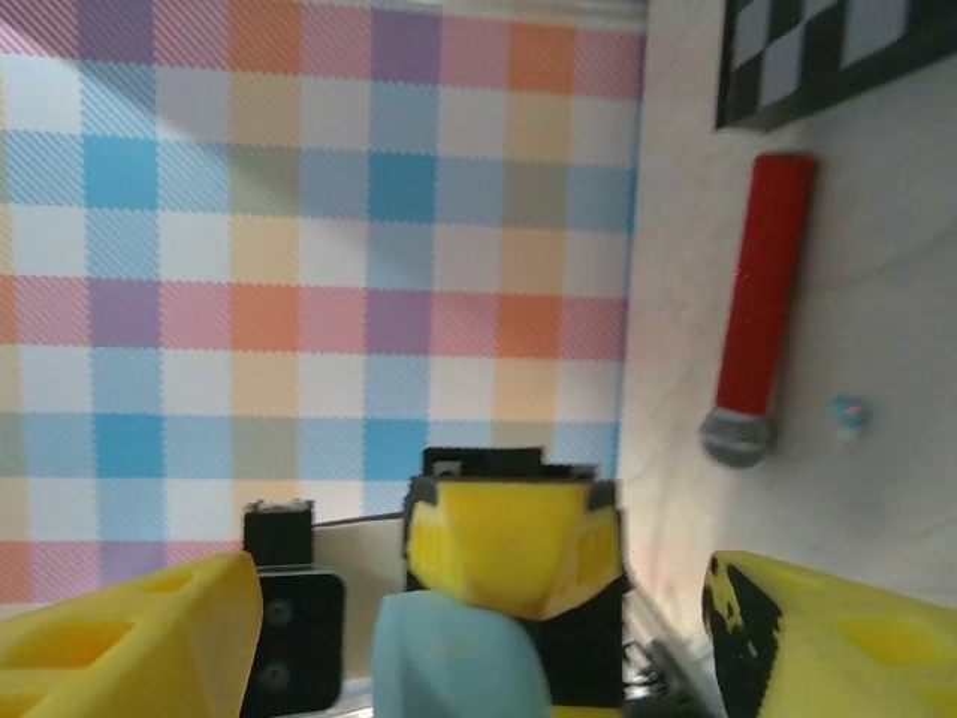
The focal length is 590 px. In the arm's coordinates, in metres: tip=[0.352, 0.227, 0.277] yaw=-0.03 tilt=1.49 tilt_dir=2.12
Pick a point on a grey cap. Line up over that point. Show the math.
Grey cap: at (736, 434)
Going straight down, the gripper lands at: (544, 583)
Gap right in the image ≈ -0.274 m (measured in the arm's xy plane; from this camera angle, the point appears right of the landing spot)
Gap up in the image ≈ 0.154 m
Image right, in the arm's axes = (cos(yaw), sin(yaw)) = (cos(-0.03), sin(-0.03)) = (1.000, -0.030)
Image up, in the arm's axes = (-sin(yaw), cos(yaw)) = (0.030, 1.000)
Move = gap right * image right + gap up * image up = -0.274 * (1.000, -0.030) + 0.154 * (0.030, 1.000) = (-0.269, 0.162) m
New position = tip + move = (0.352, 0.227) + (-0.269, 0.162) = (0.083, 0.389) m
Distance to move = sqrt((-0.269)^2 + 0.162^2) = 0.314 m
Lined up before the move (within 0.02 m)? 0.314 >= 0.02, so no
